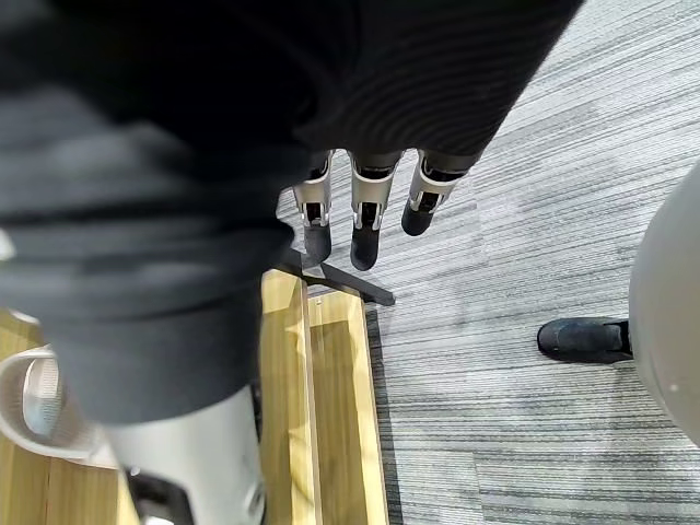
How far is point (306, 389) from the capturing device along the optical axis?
0.422 m

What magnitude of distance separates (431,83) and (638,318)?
178mm

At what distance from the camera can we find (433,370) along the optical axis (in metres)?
0.611

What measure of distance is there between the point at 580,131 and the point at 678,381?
564 mm

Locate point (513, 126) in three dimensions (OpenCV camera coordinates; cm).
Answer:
(32.4, -27.8, 61.8)

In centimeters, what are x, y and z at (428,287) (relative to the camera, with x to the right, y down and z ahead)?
(17.2, 2.3, 64.4)

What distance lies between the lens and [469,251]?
2.011ft

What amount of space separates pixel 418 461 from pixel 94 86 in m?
0.685

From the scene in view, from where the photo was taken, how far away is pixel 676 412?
159 millimetres

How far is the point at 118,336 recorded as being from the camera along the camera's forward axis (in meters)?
0.051

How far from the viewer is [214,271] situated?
2.11 inches

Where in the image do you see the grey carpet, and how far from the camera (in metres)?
(525, 241), 0.567 metres

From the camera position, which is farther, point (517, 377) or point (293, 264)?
point (517, 377)

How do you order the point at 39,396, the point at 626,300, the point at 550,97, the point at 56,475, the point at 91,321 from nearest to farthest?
the point at 91,321 < the point at 39,396 < the point at 56,475 < the point at 626,300 < the point at 550,97

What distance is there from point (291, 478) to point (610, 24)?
886 millimetres

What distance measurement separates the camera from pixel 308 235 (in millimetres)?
161

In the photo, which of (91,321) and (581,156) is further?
(581,156)

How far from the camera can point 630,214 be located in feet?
1.633
